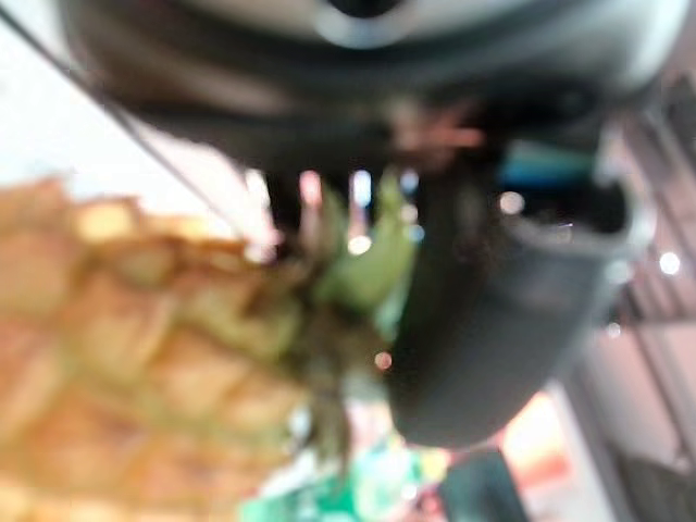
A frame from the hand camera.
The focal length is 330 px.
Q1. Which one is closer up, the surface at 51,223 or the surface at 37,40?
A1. The surface at 51,223

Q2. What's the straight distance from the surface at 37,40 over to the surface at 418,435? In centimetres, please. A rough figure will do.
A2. About 29 cm

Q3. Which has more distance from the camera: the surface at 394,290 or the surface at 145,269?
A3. The surface at 394,290

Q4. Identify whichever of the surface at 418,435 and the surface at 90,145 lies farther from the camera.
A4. The surface at 90,145

